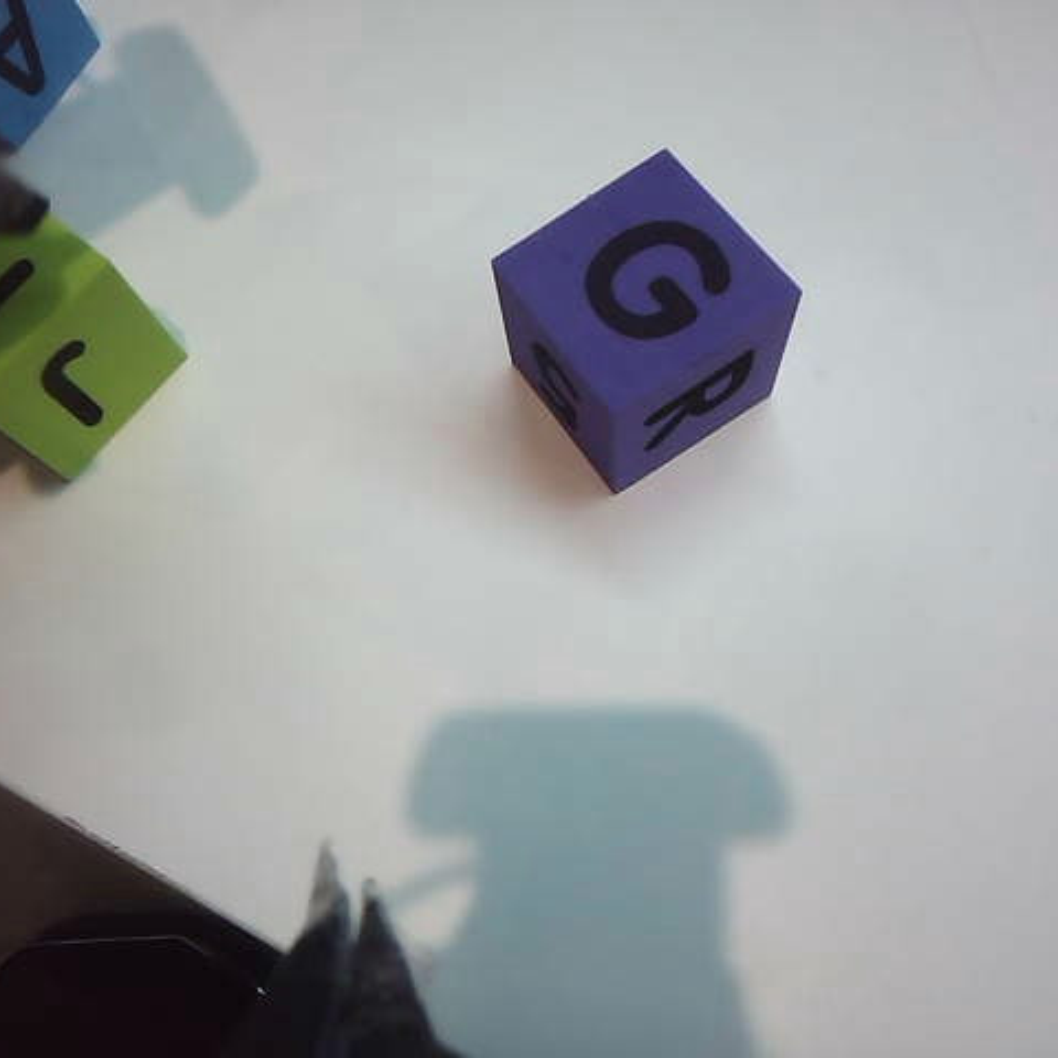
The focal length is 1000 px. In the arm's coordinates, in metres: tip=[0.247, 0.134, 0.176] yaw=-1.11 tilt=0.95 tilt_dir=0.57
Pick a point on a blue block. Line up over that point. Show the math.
Blue block: at (42, 42)
Going straight down, the gripper lands at: (510, 930)
Gap right in the picture ≈ -0.148 m
Gap up in the picture ≈ 0.264 m
Picture right, in the arm's axes = (cos(yaw), sin(yaw)) = (cos(-1.11), sin(-1.11)) = (0.445, -0.896)
Picture up, in the arm's axes = (-sin(yaw), cos(yaw)) = (0.896, 0.445)
Move = gap right × picture right + gap up × picture up = -0.148 × (0.445, -0.896) + 0.264 × (0.896, 0.445) = (0.171, 0.250) m
Goal = tip + move = (0.247, 0.134) + (0.171, 0.250) = (0.418, 0.384) m
Length of the move = √(0.171² + 0.250²) = 0.303 m
Lined up before moving (within 0.02 m)? 0.303 ≥ 0.02, so no
